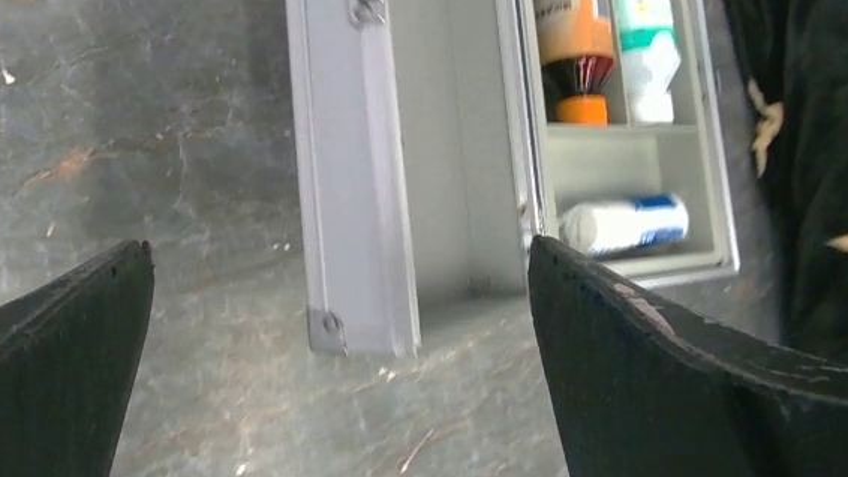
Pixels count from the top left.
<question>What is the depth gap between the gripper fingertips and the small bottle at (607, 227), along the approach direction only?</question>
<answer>The small bottle at (607, 227) is 0.131 m ahead.</answer>
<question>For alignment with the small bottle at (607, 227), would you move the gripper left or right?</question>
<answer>Pretty sure it's right.</answer>
